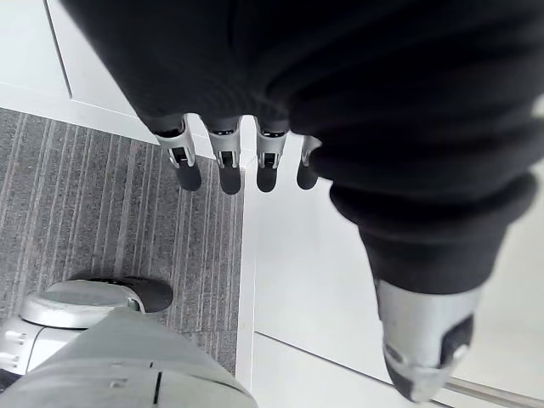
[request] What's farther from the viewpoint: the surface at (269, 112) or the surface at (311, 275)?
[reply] the surface at (311, 275)
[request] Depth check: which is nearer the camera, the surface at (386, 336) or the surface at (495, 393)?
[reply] the surface at (386, 336)
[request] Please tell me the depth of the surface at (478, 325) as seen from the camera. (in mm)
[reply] 205 millimeters
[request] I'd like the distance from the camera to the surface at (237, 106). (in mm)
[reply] 71 millimeters
